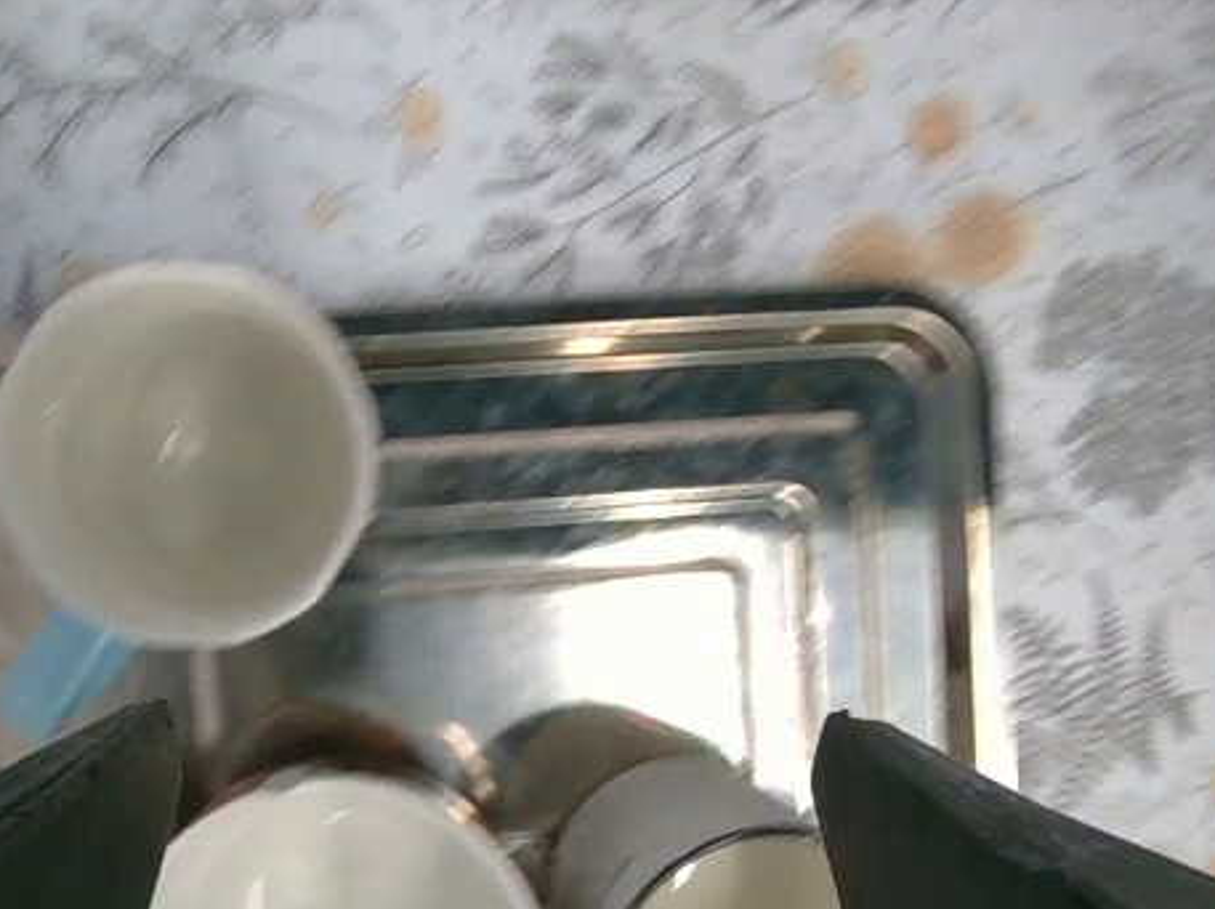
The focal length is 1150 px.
(1) What's the light blue cup near x=182, y=429's width (mm)? No need to be exact.
Solution: A grasp on the light blue cup near x=182, y=429 requires a jaw opening of about 82 mm.
(2) Depth to the metal tray near x=676, y=538, please. Use mm. No need to be exact.
Solution: Relative to the camera, the metal tray near x=676, y=538 sits at a depth of 373 mm.
